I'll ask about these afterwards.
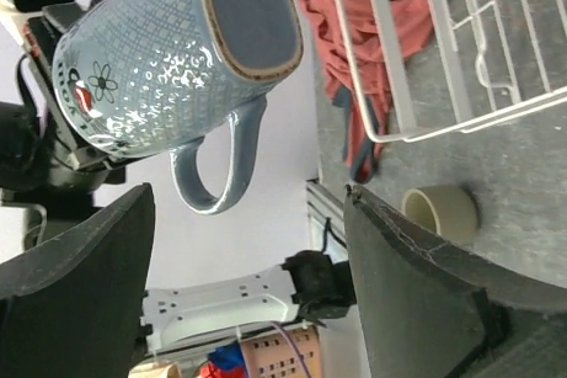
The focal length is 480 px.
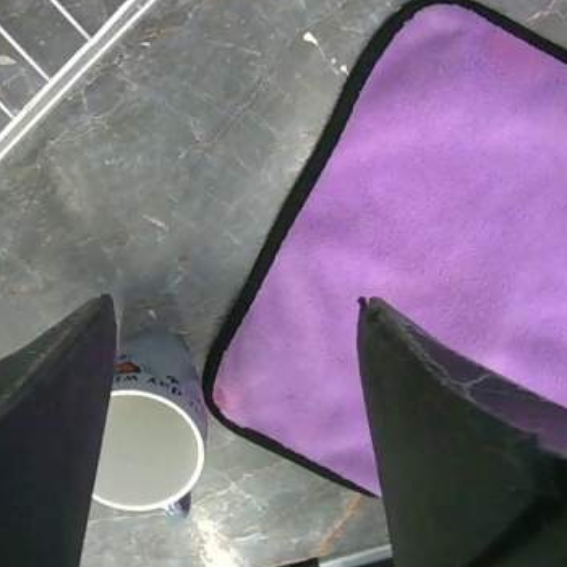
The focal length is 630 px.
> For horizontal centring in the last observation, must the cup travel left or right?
right
